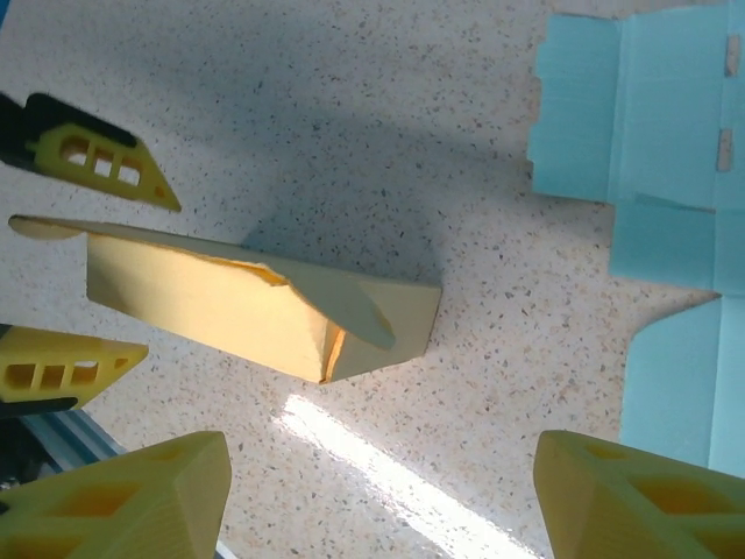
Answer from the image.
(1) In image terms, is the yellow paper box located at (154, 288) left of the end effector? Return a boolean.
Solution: True
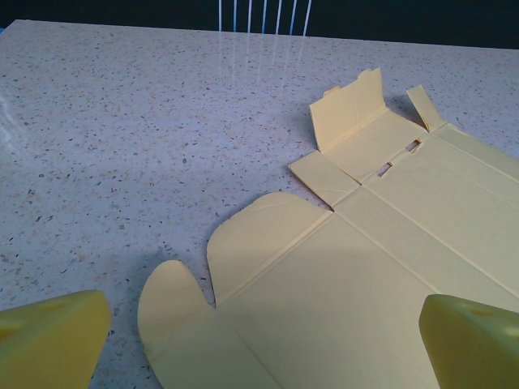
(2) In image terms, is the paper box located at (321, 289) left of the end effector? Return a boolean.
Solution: False
